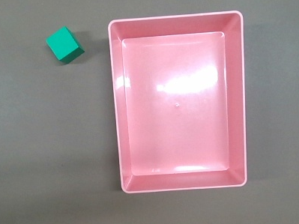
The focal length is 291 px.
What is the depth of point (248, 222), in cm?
66.4
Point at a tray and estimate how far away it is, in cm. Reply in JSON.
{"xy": [177, 183], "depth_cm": 59.7}
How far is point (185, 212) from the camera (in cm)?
66.4
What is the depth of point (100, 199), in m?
0.664
